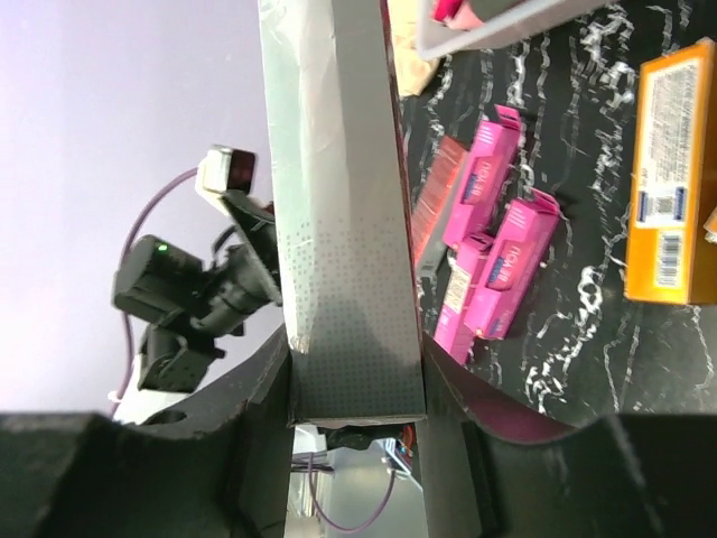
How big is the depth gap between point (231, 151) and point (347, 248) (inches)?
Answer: 10.7
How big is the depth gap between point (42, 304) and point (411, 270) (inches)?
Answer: 24.9
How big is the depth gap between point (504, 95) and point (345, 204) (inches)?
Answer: 16.6
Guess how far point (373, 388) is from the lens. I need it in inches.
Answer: 4.4
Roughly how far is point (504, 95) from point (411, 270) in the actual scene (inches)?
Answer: 19.8
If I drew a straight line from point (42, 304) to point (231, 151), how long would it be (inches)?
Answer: 23.2
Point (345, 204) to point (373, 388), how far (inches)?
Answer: 1.9
